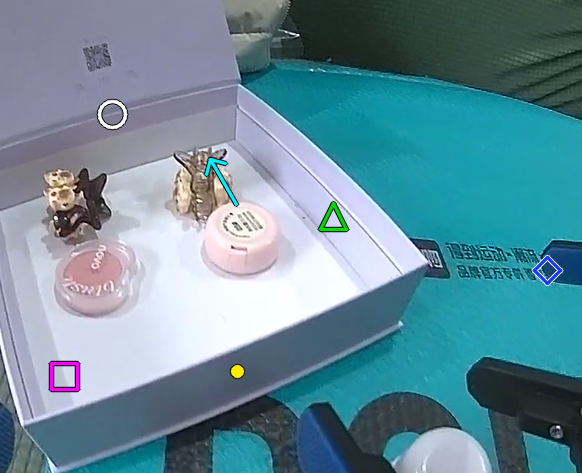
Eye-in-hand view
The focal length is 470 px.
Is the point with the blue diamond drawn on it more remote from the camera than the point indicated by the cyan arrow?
no

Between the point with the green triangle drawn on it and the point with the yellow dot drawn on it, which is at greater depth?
point with the green triangle drawn on it

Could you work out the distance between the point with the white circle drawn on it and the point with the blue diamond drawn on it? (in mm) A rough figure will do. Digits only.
298

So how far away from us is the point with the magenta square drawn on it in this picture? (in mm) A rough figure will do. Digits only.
228

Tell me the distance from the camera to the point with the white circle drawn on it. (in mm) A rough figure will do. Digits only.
324

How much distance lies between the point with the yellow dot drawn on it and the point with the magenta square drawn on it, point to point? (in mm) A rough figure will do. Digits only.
99

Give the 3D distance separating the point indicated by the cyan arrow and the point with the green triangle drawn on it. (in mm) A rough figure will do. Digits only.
93

